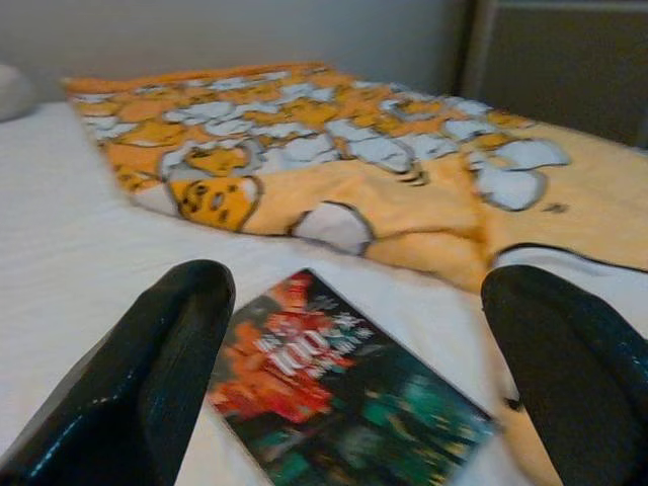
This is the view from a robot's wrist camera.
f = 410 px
Prompt: How far from the camera would you say pixel <115, 273> is (inches)? A rough figure will do. Digits only.
Response: 17

Prompt: Pixel <163, 313> and pixel <540, 246>: which of them is farther from the lens?
Response: pixel <540, 246>

Prompt: Pixel <218, 79> and pixel <408, 320>: which is further from the camera?
Response: pixel <218, 79>

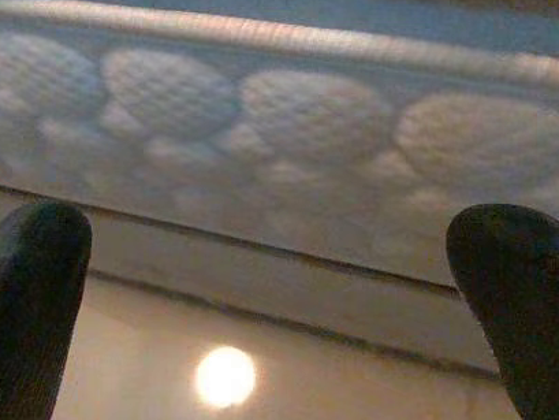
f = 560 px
Prompt: How far from the camera would you say pixel <347, 394> is (inches)? A rough figure will do. Digits only.
Response: 24

Prompt: Pixel <38, 78> and pixel <552, 411>: which of them is farther from the lens?
Response: pixel <38, 78>

Prompt: Pixel <491, 185> and pixel <52, 316>: which is further from the camera?
Response: pixel <491, 185>

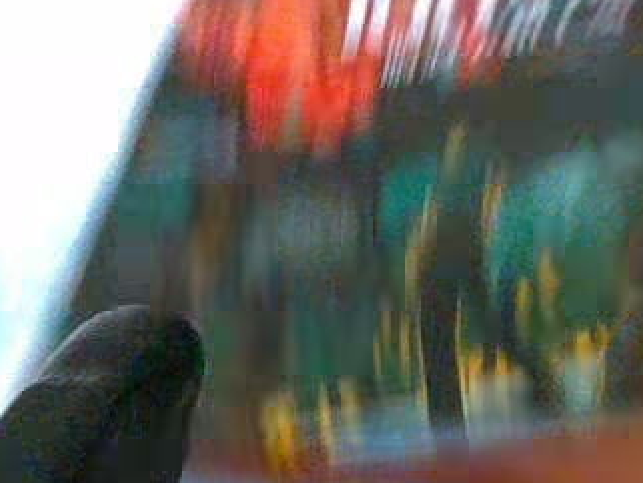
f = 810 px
Prompt: How far from the camera would you say pixel <32, 454> is (inches)? A rough figure will do. Digits only.
Response: 3

Prompt: Pixel <344, 240> and pixel <512, 386>: which of them is farther from the lens?
Response: pixel <344, 240>

Prompt: Pixel <126, 110> and pixel <586, 220>: which is further from the camera?
Response: pixel <126, 110>

